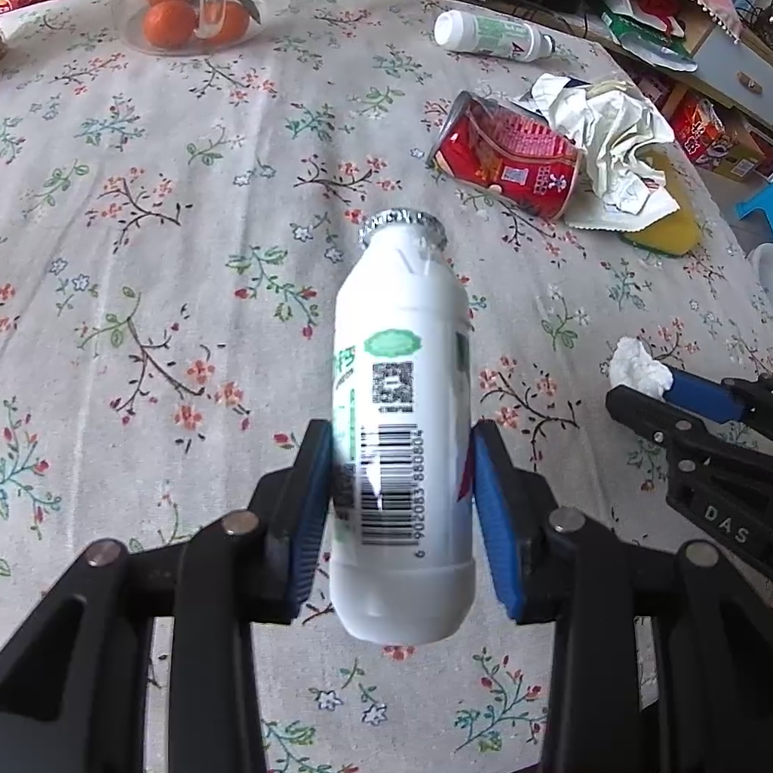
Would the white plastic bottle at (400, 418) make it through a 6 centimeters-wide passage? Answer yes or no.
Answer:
Yes
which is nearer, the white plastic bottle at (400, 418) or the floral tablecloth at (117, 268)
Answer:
white plastic bottle
